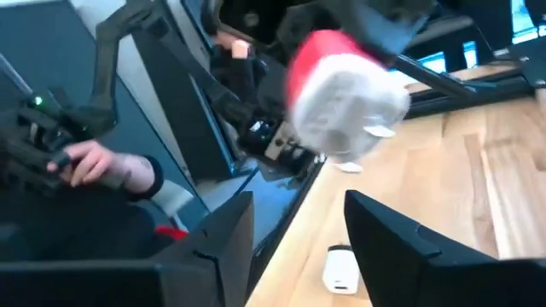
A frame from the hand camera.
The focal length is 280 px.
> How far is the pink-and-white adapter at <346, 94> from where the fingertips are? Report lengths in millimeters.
48 mm.
